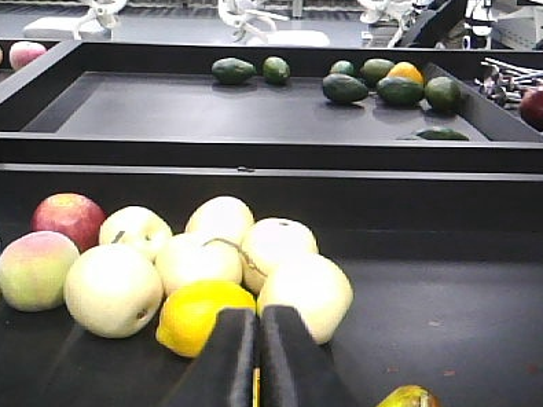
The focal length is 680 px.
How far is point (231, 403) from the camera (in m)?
0.084
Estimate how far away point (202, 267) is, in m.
0.622
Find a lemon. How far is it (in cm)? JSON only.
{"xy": [189, 318], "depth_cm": 56.1}
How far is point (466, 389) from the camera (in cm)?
55.3
